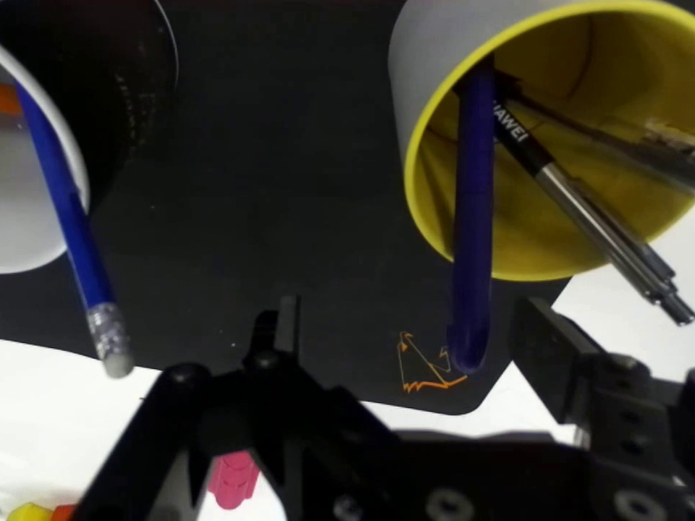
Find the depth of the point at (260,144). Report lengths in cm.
roughly 26 cm
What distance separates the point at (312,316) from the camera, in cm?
roughly 34 cm
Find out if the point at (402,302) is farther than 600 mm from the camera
no
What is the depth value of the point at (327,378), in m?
roughly 0.38 m
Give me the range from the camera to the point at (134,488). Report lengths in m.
roughly 0.08 m
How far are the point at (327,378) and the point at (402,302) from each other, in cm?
roughly 9 cm
